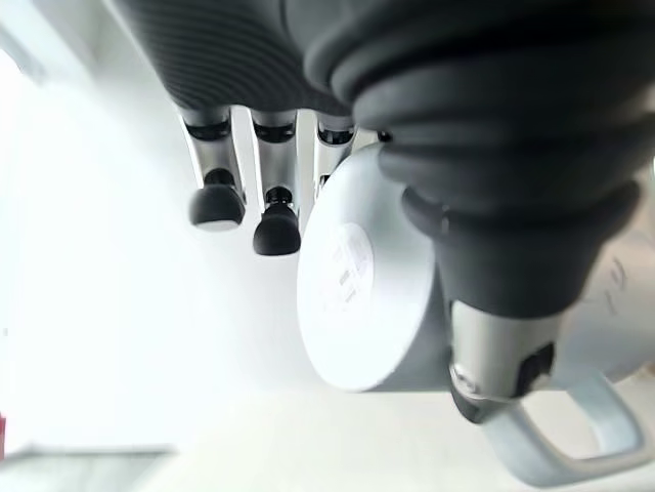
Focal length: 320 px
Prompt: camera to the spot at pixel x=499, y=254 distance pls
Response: 0.06 metres

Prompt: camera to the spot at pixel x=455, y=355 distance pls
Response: 0.08 metres

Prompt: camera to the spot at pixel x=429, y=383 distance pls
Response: 0.10 metres

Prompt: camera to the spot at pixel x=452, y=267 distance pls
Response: 0.07 metres

